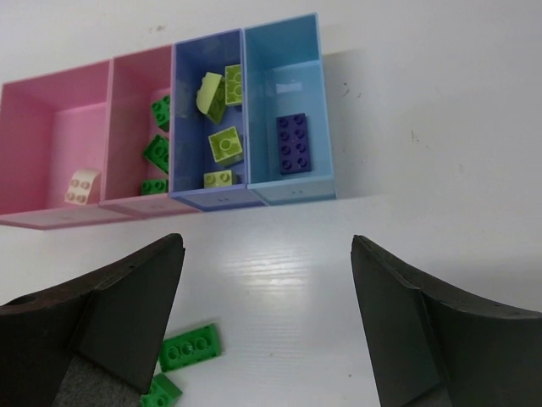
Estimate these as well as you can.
[request] Quick check: the purple brick located at (x=294, y=156) wider than 10 mm? Return a boolean.
[reply] true
[request] how far the green brick located at (x=195, y=347) from the purple brick located at (x=294, y=156)
Measure in millimetres.
[reply] 216 mm
[request] the depth at the purple brick located at (x=294, y=156) (millimetres)?
[reply] 346 mm
[request] how far away is the green brick located at (x=195, y=347) from the camera in this shot
Measure in millimetres.
[reply] 329 mm
[request] Give the true size of the purple brick located at (x=294, y=156) along its longest axis. Measure in millimetres.
[reply] 63 mm
